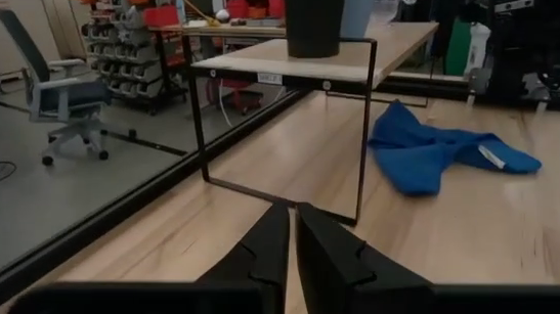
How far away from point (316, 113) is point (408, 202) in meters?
0.30

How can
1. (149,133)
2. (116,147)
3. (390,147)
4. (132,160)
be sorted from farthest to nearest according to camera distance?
(149,133)
(116,147)
(132,160)
(390,147)

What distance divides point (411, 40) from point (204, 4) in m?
3.92

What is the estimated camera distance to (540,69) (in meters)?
0.57

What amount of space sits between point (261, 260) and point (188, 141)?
2.65 metres

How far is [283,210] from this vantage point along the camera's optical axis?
3.88 inches

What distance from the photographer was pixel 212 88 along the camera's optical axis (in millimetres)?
3281

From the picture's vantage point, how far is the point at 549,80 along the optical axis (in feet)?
1.88

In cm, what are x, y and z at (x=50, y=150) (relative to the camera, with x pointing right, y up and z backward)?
(-176.8, 4.8, -246.5)

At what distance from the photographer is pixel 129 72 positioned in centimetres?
323.3

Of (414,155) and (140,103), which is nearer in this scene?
(414,155)

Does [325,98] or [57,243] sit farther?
[325,98]

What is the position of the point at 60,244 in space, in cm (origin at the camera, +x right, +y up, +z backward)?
(-20.9, -8.4, -30.3)

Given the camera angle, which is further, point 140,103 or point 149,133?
point 140,103

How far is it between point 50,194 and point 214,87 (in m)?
1.77

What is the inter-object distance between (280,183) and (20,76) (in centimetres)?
572.2

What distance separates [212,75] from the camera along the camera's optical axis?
0.36m

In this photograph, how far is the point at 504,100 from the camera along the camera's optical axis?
61.3 cm

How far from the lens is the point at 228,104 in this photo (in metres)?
3.26

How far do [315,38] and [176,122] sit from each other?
9.206 ft

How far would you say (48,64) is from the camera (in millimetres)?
2502

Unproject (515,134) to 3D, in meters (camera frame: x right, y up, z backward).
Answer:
(0.354, 0.034, -0.510)

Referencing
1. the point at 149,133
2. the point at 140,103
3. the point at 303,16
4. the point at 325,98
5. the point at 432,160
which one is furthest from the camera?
the point at 140,103
